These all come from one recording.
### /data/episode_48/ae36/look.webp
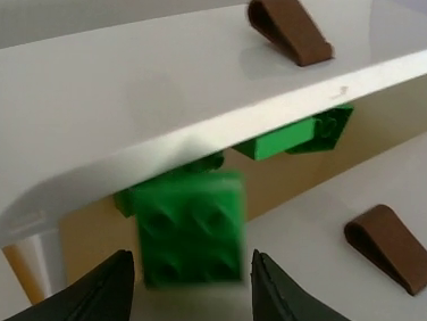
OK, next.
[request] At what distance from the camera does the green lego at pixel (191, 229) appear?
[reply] 13.9 cm
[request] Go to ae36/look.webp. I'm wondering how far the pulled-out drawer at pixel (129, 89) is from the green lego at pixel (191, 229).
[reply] 5.0 cm
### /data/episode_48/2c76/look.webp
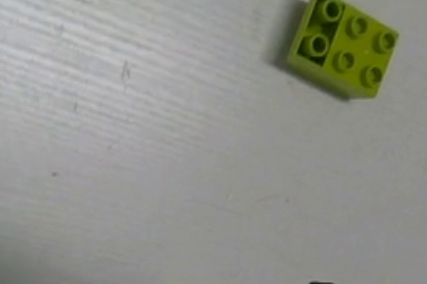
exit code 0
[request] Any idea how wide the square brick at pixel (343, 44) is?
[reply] 4.4 cm
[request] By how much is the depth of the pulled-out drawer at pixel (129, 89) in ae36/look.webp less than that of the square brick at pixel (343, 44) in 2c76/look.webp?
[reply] 14.0 cm
